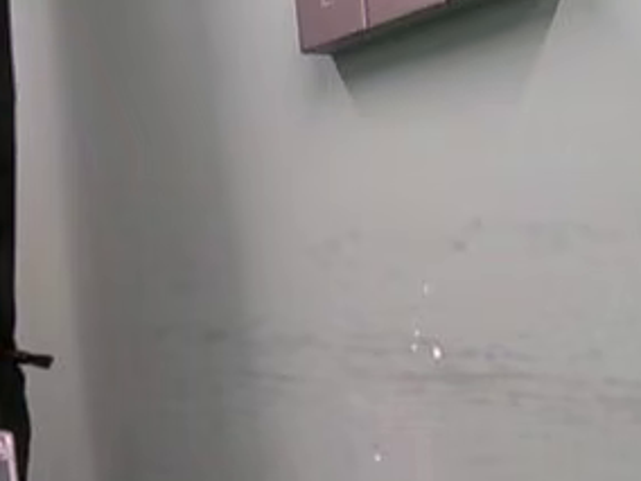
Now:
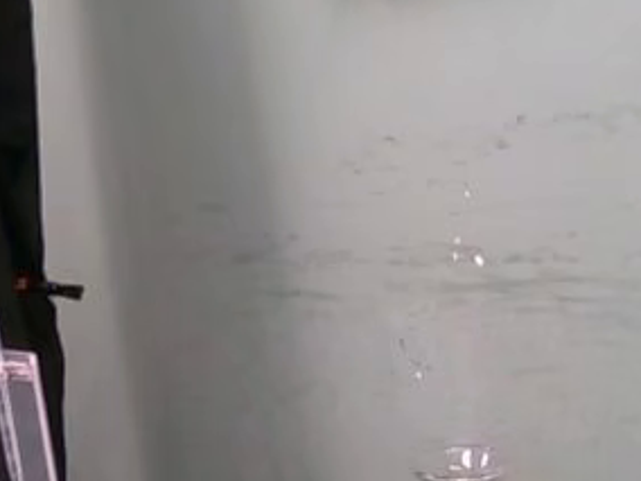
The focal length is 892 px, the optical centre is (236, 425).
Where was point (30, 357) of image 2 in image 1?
[5, 437]
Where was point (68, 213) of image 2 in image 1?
[40, 283]
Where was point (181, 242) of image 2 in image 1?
[151, 318]
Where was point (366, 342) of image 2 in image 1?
[328, 424]
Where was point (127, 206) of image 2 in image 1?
[99, 281]
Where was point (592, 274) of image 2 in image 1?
[542, 372]
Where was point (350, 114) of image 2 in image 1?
[318, 209]
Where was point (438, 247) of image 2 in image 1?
[399, 338]
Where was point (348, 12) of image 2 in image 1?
[319, 115]
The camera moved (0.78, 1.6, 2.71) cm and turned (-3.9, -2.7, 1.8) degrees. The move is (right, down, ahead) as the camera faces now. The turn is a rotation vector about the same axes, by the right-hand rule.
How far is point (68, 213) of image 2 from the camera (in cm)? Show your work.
Same point in image 1: (40, 283)
Lens distortion: small
With the camera's turn undone = (40, 283) rotated by (3.9, 2.7, -1.8) degrees = (76, 227)
Shift in y = 227 − 213 = 14 px
Pixels from centre = 227 − 425 = -198 px
Depth = (focal length × move down − pixels from centre × move ahead) / shift = (892 × 1.6 − (-198) × 2.71) / 14 = (1427.2 − (-536.58)) / 14 = 1963.78 / 14 = 140.3 cm
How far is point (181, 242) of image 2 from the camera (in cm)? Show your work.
Same point in image 1: (151, 318)
Lens distortion: small
With the camera's turn undone = (151, 318) rotated by (3.9, 2.7, -1.8) degrees = (188, 258)
Shift in y = 258 − 242 = 16 px
Pixels from centre = 258 − 425 = -167 px
Depth = (focal length × move down − pixels from centre × move ahead) / shift = (892 × 1.6 − (-167) × 2.71) / 16 = (1427.2 − (-452.57)) / 16 = 1879.77 / 16 = 117.5 cm
